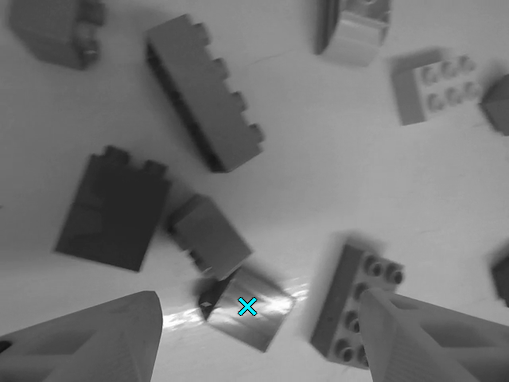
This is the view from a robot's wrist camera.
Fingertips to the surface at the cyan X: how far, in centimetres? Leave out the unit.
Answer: 6.5
